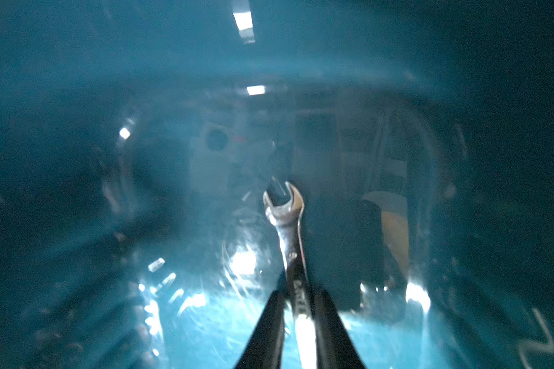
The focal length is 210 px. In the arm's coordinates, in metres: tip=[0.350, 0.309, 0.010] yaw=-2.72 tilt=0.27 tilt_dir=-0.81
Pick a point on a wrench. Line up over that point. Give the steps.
Wrench: pixel (284, 216)
Going straight down, the gripper lands at: (296, 301)
Gap right in the picture ≈ -0.005 m
Gap up in the picture ≈ 0.040 m
Picture right, in the arm's axes = (cos(yaw), sin(yaw)) = (cos(-2.72), sin(-2.72)) = (-0.912, -0.409)
Picture up, in the arm's axes = (-sin(yaw), cos(yaw)) = (0.409, -0.912)
Move = gap right · picture right + gap up · picture up = -0.005 · (-0.912, -0.409) + 0.040 · (0.409, -0.912) = (0.021, -0.034) m
New position = tip + move = (0.350, 0.309) + (0.021, -0.034) = (0.371, 0.275) m
Length of the move = √(0.021² + (-0.034)²) = 0.040 m
Lined up already (within 0.02 m)? 0.040 ≥ 0.02, so no
